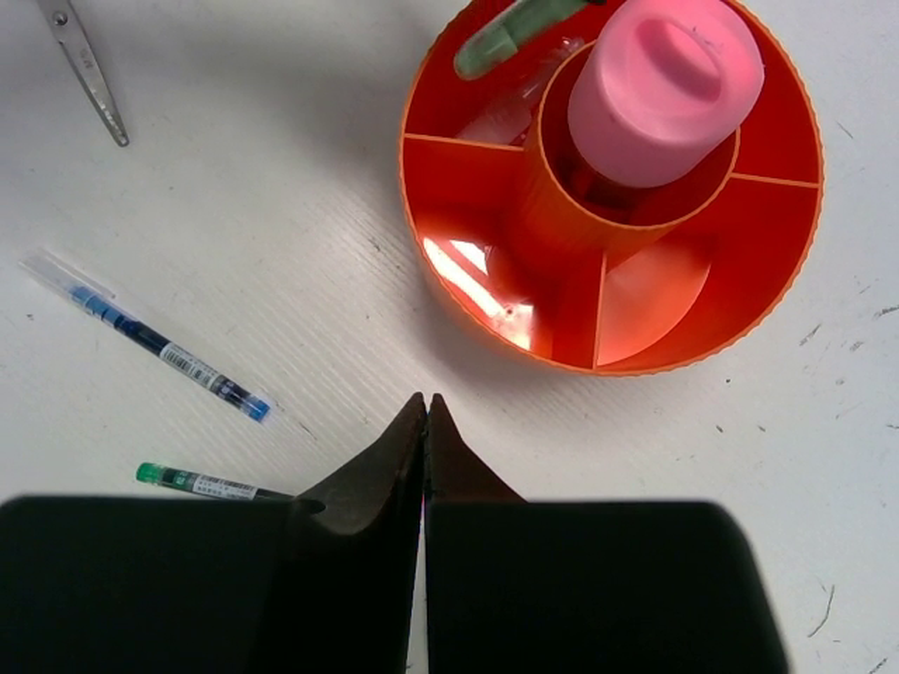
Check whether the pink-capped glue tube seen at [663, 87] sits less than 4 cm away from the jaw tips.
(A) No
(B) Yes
A

